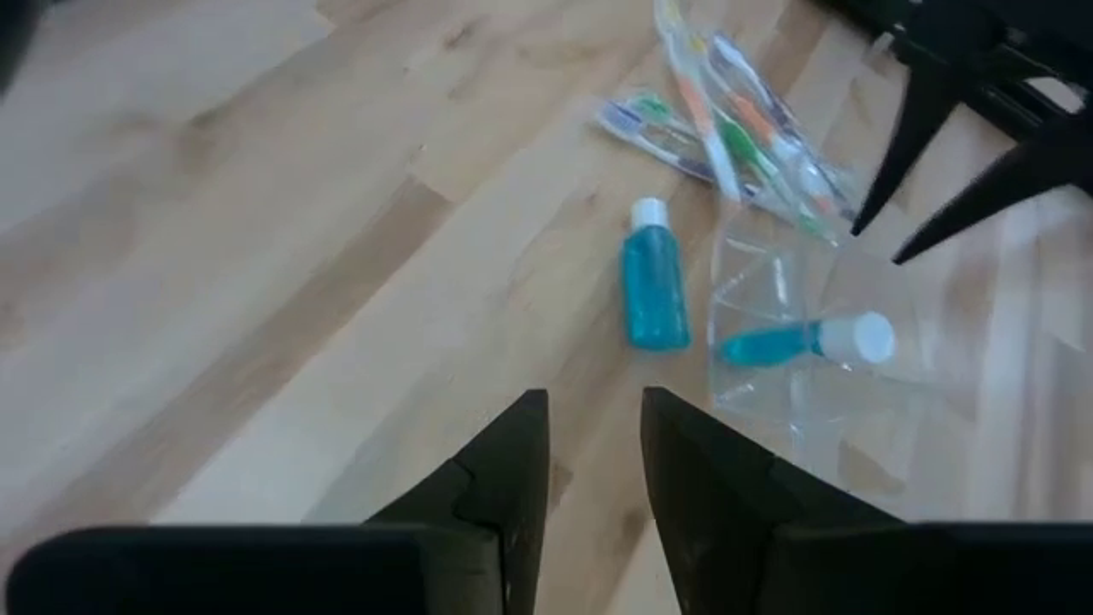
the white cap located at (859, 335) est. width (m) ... 0.020
